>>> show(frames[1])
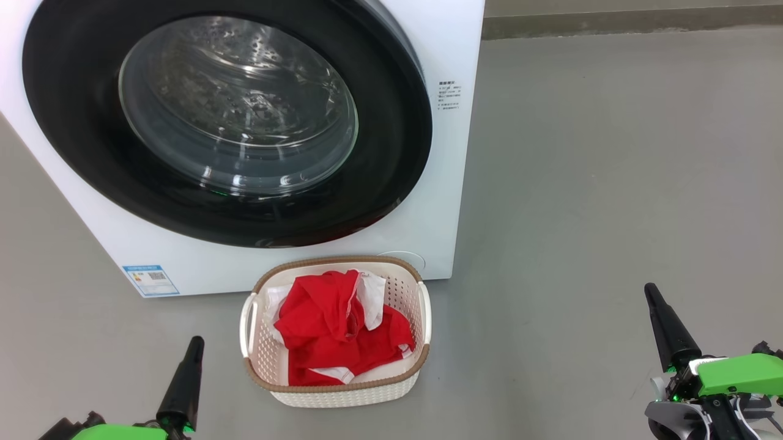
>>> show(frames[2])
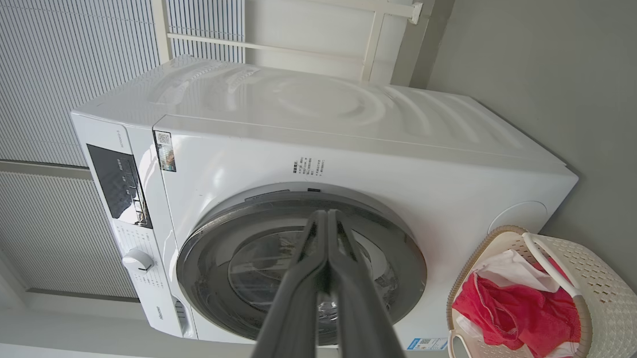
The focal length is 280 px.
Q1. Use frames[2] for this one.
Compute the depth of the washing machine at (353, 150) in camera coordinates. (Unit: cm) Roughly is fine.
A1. 42cm

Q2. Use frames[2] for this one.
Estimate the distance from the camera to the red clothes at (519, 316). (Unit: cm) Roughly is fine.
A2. 42cm

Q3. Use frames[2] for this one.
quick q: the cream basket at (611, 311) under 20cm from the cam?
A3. no

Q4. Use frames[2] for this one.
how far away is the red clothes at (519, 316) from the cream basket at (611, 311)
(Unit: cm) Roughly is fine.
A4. 12cm

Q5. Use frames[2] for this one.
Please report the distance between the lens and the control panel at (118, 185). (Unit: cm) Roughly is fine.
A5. 47cm

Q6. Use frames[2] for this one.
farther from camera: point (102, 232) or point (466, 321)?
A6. point (102, 232)

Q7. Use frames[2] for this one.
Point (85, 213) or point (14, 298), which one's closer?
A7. point (85, 213)

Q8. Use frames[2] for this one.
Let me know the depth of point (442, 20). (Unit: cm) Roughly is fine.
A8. 97cm

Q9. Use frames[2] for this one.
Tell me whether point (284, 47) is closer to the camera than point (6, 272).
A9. yes

